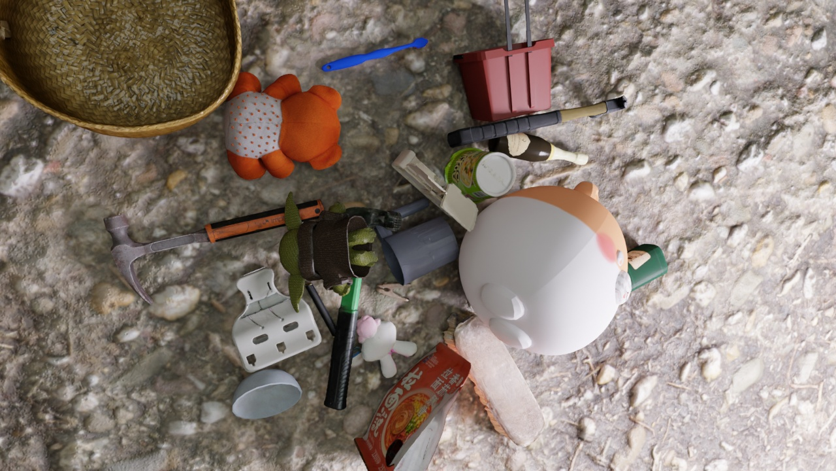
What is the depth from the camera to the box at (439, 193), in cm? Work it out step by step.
Edge pixels: (397, 156), (476, 220)
True size across the view ~ 15.8 cm
Size in the image = sqrt((476 - 397)**2 + (220 - 156)**2) = 102 px
Focal length ~ 600 px
Depth = focal length * true size / size in the image = 600 * 15.8 / 102 = 92.9 cm
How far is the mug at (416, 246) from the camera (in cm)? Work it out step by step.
Edge pixels: (384, 256), (448, 224)
True size across the view ~ 11.9 cm
Size in the image = sqrt((448 - 384)**2 + (256 - 224)**2) = 72 px
Depth = focal length * true size / size in the image = 600 * 11.9 / 72 = 99.2 cm
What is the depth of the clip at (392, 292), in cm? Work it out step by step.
Edge pixels: (376, 287), (409, 300)
True size across the view ~ 6.0 cm
Size in the image = sqrt((409 - 376)**2 + (300 - 287)**2) = 35 px
Depth = focal length * true size / size in the image = 600 * 6.0 / 35 = 102.9 cm
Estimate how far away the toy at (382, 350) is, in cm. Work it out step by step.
Edge pixels: (364, 315), (410, 356)
True size across the view ~ 10.2 cm
Size in the image = sqrt((410 - 364)**2 + (356 - 315)**2) = 62 px
Depth = focal length * true size / size in the image = 600 * 10.2 / 62 = 98.7 cm
